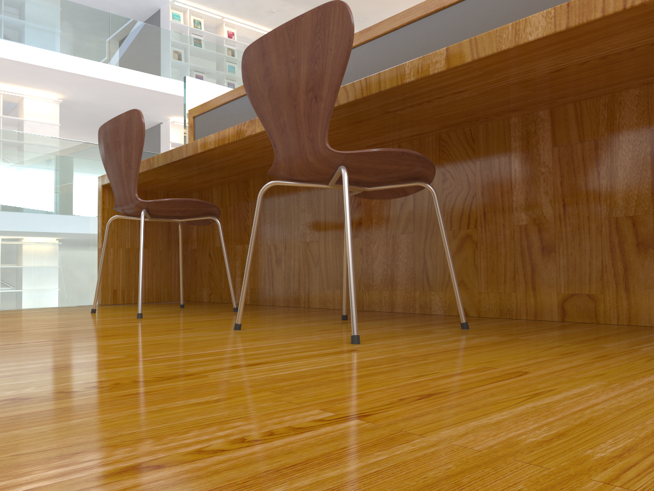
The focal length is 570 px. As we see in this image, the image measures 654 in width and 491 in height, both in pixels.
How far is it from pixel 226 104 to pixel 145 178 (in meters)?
0.59

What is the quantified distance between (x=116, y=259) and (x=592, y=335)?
7.13ft

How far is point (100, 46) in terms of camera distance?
7.64 m

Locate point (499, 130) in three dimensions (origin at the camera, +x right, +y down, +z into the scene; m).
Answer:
(0.49, -0.32, 1.60)

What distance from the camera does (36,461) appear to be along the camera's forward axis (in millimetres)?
415

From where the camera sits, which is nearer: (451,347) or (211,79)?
(451,347)

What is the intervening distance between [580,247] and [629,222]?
0.13m

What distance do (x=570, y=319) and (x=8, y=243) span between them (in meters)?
2.20

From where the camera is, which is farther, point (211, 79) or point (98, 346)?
point (211, 79)

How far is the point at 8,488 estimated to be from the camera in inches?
14.3

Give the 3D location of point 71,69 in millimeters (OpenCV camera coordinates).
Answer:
(-3279, -2256, 7262)

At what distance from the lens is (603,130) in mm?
1388

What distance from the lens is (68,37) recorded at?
737 cm

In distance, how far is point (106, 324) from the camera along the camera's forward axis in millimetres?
1592

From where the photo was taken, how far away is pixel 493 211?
161 centimetres

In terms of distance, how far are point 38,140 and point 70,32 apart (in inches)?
228

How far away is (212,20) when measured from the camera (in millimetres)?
10237

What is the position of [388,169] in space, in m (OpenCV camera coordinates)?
(0.14, -0.17, 1.25)

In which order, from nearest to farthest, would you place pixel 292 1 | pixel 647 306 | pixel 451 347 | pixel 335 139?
pixel 451 347 < pixel 647 306 < pixel 335 139 < pixel 292 1

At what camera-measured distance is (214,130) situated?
9.37 ft

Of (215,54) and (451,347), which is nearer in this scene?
(451,347)

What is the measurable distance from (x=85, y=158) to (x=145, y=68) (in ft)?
19.6

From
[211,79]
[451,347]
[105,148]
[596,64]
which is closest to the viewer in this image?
[451,347]
